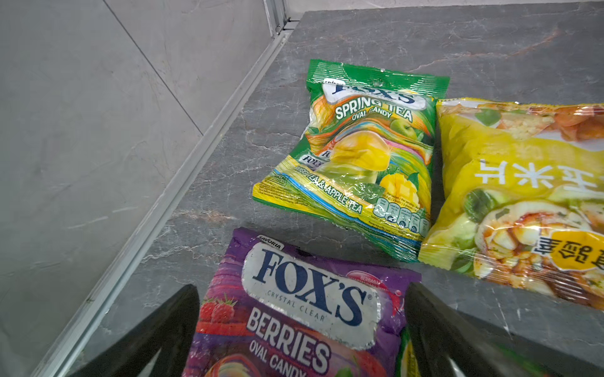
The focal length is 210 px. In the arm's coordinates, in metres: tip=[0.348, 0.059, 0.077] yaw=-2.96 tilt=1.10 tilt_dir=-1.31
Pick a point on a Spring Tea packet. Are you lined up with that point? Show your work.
Spring Tea packet: pixel (359, 156)
Going straight down, the gripper lands at: (309, 309)
Gap right in the image ≈ 0.042 m
Gap up in the image ≈ 0.087 m
Image right, in the arm's axes = (cos(yaw), sin(yaw)) = (cos(-2.96), sin(-2.96)) = (-0.984, -0.181)
Image up, in the arm's axes = (-sin(yaw), cos(yaw)) = (0.181, -0.984)
Move = gap right × image right + gap up × image up = 0.042 × (-0.984, -0.181) + 0.087 × (0.181, -0.984) = (-0.026, -0.093) m
Goal = tip + move = (0.348, 0.059) + (-0.026, -0.093) = (0.322, -0.034) m
Length of the move = √((-0.026)² + (-0.093)²) = 0.097 m
Lined up (within 0.02 m)? 0.097 ≥ 0.02, so no
